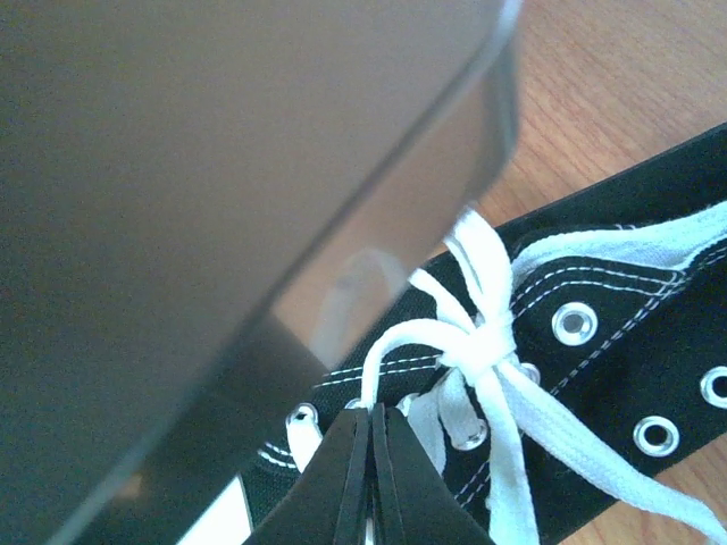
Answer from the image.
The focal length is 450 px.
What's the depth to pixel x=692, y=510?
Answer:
about 88mm
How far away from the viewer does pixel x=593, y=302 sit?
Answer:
about 94mm
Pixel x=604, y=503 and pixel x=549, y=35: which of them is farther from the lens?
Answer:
pixel x=549, y=35
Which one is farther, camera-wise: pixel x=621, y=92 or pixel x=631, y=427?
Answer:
pixel x=621, y=92
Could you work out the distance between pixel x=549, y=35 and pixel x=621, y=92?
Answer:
about 36mm
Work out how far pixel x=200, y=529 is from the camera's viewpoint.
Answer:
about 127mm
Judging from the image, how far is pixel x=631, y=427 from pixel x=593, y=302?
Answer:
about 30mm
